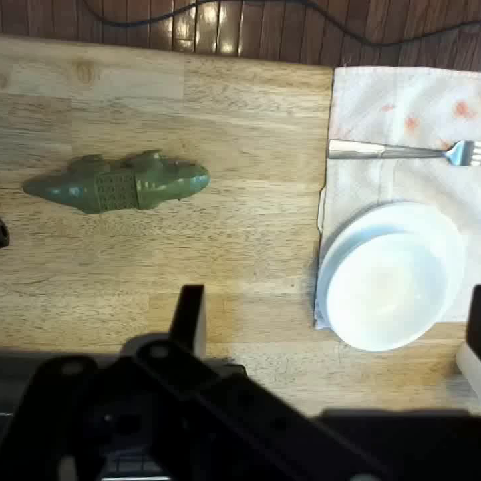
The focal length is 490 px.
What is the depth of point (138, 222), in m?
0.48
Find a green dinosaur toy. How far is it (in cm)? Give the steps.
Position in the image: (99, 188)
Opposite edges: (23, 189), (209, 175)
Apparent span = √((209 − 23)² + (189 − 175)²) = 187 px
Actual span ≈ 16.7 cm
Depth = focal length × actual span / apparent span = 490 × 16.7 / 187 = 43.8 cm
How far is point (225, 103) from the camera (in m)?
0.46
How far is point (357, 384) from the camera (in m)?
0.61
